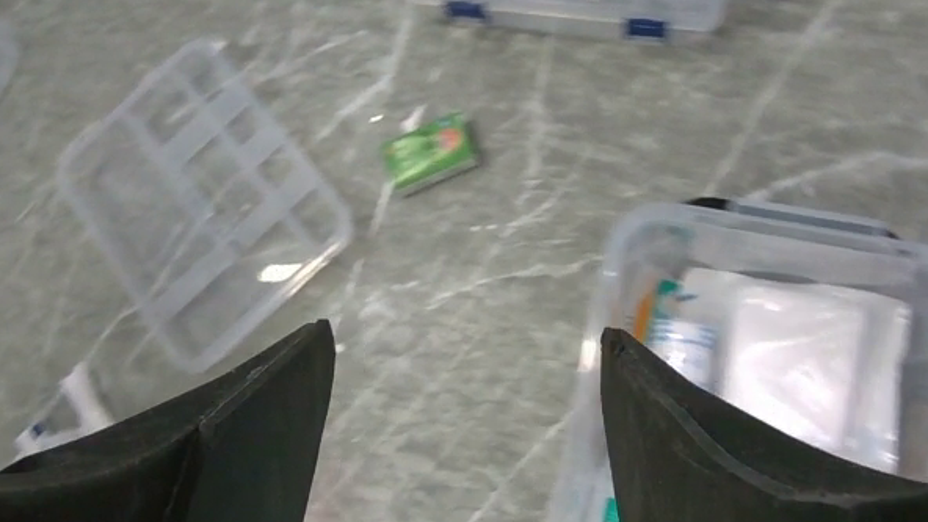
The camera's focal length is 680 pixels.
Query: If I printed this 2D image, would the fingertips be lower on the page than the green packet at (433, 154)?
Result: yes
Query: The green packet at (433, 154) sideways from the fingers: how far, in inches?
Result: 1.3 left
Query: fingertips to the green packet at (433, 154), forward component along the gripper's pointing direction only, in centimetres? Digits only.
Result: 25.8
